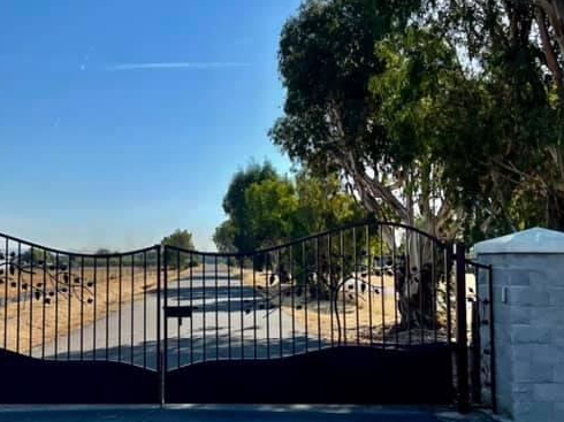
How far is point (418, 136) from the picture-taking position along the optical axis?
12.3 meters

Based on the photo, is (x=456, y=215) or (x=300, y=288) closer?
(x=300, y=288)

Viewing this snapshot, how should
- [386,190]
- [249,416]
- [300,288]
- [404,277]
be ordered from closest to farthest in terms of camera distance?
[249,416] → [404,277] → [300,288] → [386,190]

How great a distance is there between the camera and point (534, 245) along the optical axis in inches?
289

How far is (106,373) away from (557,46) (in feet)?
22.8

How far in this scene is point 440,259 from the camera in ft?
52.9

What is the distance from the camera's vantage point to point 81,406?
762 cm

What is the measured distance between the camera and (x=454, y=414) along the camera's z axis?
7.83m

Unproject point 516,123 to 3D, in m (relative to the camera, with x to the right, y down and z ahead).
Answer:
(3.18, -1.21, 10.70)

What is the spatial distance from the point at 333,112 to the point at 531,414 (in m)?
12.3

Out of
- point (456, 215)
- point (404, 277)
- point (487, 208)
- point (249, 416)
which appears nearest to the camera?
point (249, 416)

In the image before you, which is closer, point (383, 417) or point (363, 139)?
point (383, 417)

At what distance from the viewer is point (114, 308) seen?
2635cm

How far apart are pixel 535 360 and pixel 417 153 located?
6448 mm

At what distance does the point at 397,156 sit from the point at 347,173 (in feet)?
19.4

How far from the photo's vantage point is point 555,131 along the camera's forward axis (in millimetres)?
9433

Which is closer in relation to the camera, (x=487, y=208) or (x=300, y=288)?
(x=300, y=288)

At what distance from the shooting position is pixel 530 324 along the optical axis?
7.30 metres

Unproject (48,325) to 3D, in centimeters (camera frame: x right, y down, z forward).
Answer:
(-687, 341, 2124)

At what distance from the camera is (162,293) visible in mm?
8049

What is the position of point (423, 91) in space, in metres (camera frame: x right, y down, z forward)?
(2.16, -1.87, 11.90)

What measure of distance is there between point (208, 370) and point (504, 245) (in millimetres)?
3219

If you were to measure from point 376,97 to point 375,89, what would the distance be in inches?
89.5
